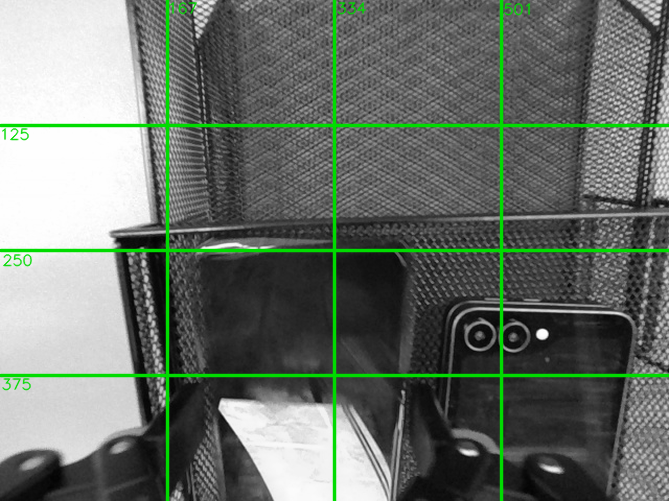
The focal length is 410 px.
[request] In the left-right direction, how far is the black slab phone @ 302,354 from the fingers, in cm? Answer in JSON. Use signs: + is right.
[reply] {"right_cm": -0.3}
